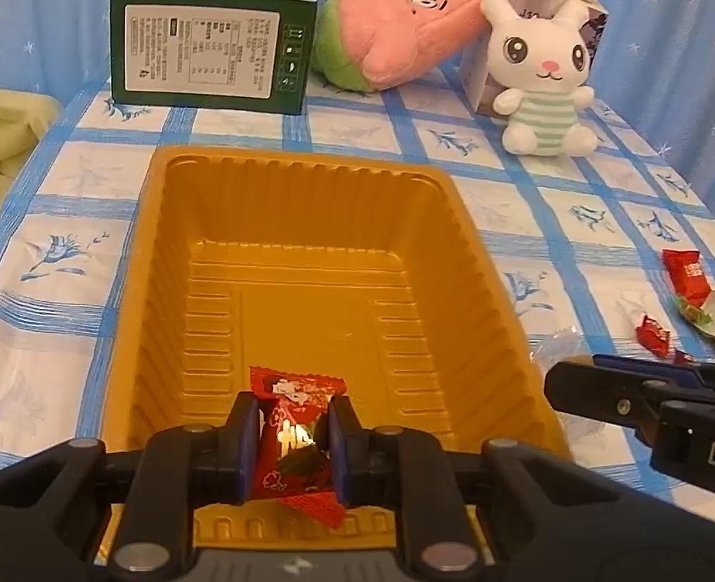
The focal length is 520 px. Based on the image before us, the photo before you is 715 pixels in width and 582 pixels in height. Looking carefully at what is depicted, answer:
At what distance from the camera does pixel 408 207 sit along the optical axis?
391 millimetres

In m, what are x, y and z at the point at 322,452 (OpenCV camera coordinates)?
(-0.009, 0.043, 0.137)

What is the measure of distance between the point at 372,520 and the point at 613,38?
2.868 feet

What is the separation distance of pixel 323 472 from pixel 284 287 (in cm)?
23.3

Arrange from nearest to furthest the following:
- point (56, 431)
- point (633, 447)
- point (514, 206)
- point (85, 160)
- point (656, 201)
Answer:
1. point (56, 431)
2. point (633, 447)
3. point (85, 160)
4. point (514, 206)
5. point (656, 201)

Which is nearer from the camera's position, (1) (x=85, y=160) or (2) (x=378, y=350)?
(2) (x=378, y=350)

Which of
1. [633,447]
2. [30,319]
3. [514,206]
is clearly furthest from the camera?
[514,206]

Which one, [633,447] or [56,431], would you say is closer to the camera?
[56,431]

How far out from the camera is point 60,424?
25.1 cm

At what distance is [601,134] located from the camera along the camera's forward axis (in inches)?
27.74

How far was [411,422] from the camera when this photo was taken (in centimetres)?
30.8

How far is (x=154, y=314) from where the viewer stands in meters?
0.25

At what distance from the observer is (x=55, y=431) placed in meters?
0.25

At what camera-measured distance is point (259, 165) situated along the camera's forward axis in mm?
351

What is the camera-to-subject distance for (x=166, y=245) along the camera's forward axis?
11.92 inches

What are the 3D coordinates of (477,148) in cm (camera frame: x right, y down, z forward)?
(13.6, -15.7, 56.5)

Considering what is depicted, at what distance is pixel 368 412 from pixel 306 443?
17.4 centimetres

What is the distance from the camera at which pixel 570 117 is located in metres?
0.54

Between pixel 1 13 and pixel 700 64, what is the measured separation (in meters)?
1.38

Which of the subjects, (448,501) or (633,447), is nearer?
(448,501)

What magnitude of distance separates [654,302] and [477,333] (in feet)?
0.83

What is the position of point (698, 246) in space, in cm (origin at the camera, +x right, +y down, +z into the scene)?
(41.6, -5.0, 53.7)

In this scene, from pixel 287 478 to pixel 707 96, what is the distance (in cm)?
100.5
